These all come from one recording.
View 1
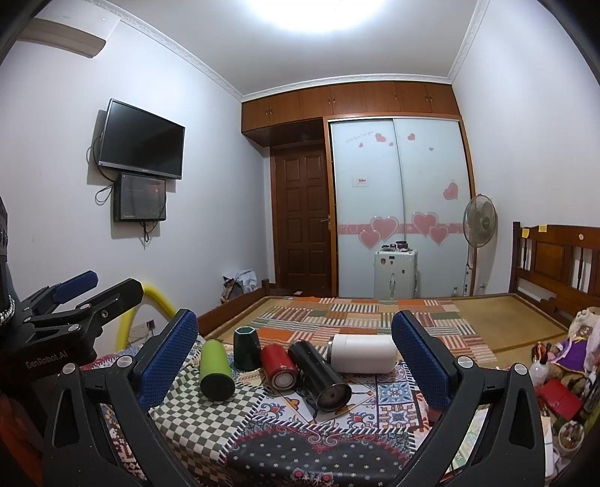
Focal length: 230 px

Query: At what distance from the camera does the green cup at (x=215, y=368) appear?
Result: 37 cm
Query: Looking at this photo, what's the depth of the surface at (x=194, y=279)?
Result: 182 cm
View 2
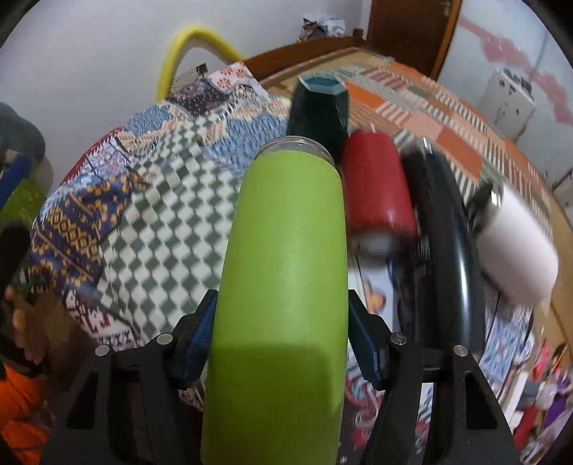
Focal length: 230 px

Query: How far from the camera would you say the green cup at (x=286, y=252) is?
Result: 9 cm
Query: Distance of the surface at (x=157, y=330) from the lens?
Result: 16 cm
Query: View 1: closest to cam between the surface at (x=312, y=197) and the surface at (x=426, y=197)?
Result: the surface at (x=426, y=197)
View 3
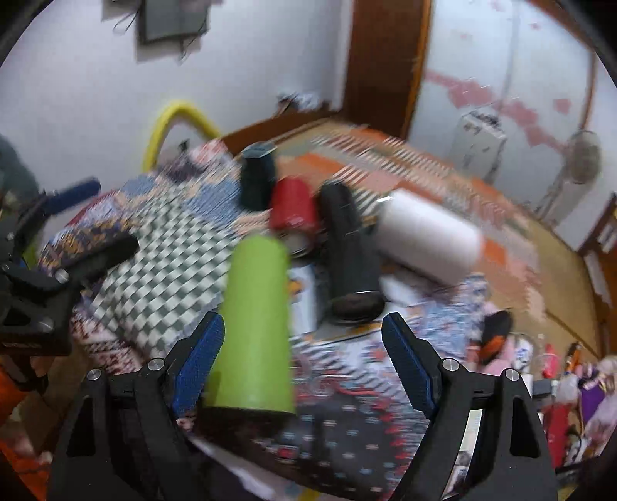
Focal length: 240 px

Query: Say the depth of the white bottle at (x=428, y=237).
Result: 24 cm
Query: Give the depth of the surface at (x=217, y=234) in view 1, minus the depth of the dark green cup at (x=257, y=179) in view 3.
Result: 182 cm
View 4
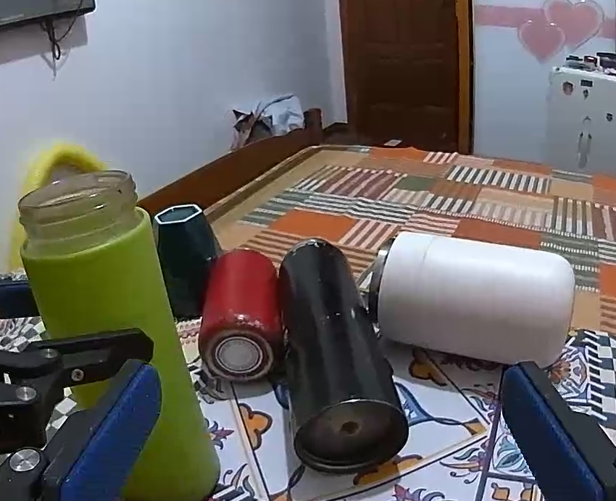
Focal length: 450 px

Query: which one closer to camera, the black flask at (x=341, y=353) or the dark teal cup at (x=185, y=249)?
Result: the black flask
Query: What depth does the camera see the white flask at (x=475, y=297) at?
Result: 27 cm
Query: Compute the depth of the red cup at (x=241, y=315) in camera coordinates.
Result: 30 cm
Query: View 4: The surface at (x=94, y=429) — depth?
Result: 8 cm
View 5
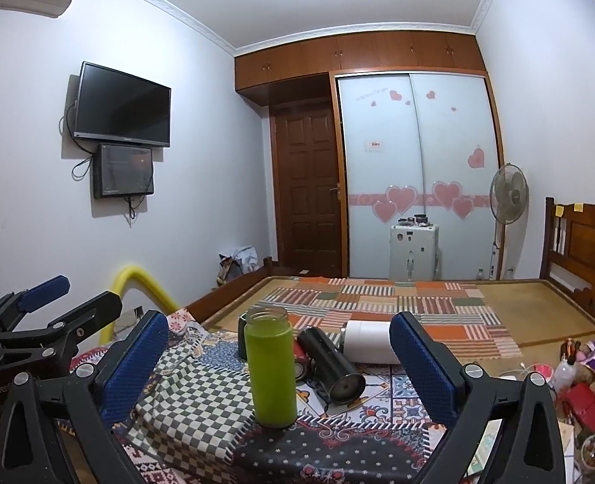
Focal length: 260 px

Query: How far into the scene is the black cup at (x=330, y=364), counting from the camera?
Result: 40 cm
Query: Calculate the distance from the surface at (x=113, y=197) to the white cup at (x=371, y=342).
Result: 138 cm
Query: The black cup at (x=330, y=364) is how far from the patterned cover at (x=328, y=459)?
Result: 16 cm
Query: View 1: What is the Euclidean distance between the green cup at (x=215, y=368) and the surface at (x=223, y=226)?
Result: 201 cm
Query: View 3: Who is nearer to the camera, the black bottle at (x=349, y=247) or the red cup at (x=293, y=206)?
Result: the black bottle
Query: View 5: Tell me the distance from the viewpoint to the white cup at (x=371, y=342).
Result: 45 cm
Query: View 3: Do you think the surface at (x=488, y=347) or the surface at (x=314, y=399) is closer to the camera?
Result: the surface at (x=314, y=399)
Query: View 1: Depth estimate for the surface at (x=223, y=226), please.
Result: 224 cm
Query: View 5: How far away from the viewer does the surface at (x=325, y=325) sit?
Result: 103 cm
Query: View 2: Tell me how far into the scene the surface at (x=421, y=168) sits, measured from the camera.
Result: 17 cm
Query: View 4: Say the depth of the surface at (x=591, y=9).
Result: 148 cm
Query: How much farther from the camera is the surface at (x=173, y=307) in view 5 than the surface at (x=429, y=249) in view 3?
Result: 137 cm
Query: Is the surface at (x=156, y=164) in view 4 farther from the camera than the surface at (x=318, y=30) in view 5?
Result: no
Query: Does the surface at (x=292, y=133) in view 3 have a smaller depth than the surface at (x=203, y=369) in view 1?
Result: no
